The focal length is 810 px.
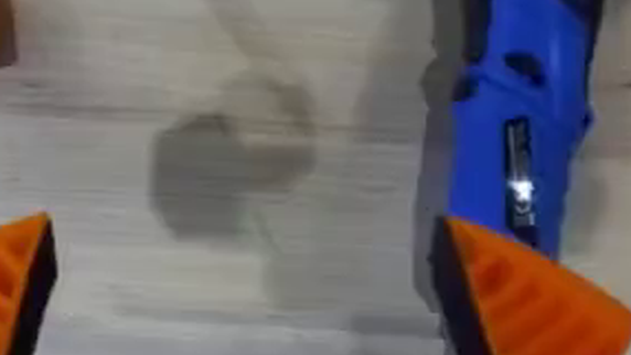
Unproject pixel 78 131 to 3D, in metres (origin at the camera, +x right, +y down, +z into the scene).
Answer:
(-0.106, -0.021, 0.351)

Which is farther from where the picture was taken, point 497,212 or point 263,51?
point 263,51

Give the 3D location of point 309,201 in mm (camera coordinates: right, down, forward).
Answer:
(-3, 11, 362)

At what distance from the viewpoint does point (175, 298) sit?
0.367 meters

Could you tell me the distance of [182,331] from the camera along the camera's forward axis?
371 mm

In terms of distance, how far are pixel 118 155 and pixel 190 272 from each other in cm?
6.3

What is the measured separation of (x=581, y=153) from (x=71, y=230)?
0.228 metres

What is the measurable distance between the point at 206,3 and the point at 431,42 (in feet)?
0.319

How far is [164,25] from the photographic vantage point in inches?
13.55

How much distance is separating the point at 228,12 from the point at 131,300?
0.454 ft

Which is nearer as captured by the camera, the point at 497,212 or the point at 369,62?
the point at 497,212

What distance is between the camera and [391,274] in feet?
1.211

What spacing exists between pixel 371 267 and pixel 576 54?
12.5 cm

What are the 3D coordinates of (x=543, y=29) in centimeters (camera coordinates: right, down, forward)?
(8.4, -5.5, 31.3)

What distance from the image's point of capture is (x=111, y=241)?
36.1cm

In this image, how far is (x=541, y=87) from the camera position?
316mm

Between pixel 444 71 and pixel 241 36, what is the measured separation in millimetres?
88

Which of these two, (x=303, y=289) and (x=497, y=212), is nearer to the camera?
(x=497, y=212)

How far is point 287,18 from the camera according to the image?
1.136 ft

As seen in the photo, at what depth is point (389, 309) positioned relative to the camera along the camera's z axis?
372 mm

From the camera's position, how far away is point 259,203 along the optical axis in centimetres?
36.1
